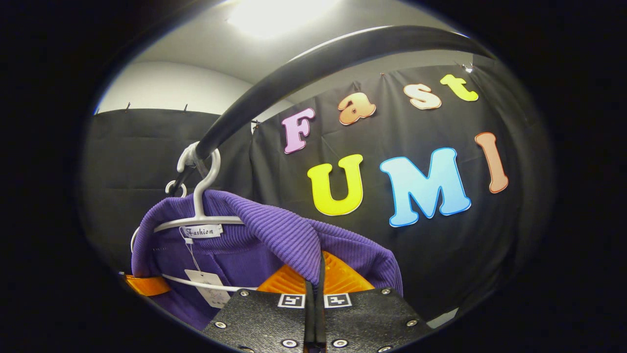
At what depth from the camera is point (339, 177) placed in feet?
2.673

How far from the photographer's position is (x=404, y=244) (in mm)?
547

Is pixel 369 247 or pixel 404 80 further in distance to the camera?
pixel 404 80

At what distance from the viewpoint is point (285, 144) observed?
109.7 centimetres

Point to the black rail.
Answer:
(314, 64)

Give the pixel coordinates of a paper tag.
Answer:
(214,297)

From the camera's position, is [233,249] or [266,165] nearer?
[233,249]

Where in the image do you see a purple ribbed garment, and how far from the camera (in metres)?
(274, 235), 0.105 metres

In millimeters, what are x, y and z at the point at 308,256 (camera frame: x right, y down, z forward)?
(-4, 64, 103)

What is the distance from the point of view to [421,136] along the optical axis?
58.4cm

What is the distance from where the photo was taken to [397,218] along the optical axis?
0.592 m

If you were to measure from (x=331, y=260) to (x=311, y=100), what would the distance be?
45.87 inches

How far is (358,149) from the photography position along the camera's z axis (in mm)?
773

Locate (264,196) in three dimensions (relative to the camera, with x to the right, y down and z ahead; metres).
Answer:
(-0.354, 0.132, 1.062)

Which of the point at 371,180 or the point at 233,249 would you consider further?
the point at 371,180

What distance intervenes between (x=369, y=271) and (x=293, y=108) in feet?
4.060

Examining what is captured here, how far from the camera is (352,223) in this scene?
0.722m

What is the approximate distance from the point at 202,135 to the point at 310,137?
852 mm

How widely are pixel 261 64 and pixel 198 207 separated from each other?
6.780ft

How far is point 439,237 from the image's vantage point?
1.519ft

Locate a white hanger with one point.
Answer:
[198,215]
